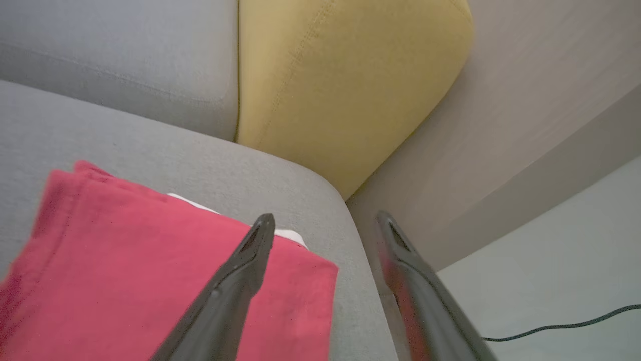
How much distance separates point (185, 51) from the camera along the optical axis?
468mm

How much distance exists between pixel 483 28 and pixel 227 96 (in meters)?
0.48

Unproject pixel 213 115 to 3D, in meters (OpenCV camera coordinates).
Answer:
(-0.196, -0.155, 0.447)

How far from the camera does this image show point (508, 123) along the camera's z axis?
14.82 inches

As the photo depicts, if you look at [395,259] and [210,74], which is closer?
[395,259]

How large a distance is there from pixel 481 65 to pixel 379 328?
1.487 feet

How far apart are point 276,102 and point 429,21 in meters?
0.26

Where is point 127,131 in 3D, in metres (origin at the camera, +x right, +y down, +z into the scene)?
(-0.221, -0.080, 0.277)

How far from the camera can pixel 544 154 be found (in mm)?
341

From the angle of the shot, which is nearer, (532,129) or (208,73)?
(532,129)

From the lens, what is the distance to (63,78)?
0.33 meters

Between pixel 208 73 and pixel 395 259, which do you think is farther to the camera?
pixel 208 73

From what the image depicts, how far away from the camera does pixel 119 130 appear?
271 mm

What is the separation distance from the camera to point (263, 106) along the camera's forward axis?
0.44 m

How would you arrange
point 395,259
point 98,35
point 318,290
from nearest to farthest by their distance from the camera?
point 395,259 < point 318,290 < point 98,35

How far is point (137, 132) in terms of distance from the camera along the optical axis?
28.4 centimetres

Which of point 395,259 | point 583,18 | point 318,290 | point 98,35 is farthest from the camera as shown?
point 98,35

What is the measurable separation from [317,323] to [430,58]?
0.40 metres

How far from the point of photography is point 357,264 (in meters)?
0.33

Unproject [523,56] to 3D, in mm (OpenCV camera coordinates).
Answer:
(309, -220, 362)

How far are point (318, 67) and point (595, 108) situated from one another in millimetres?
368

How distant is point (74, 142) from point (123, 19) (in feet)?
1.14

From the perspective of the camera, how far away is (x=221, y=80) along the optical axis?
0.49 metres
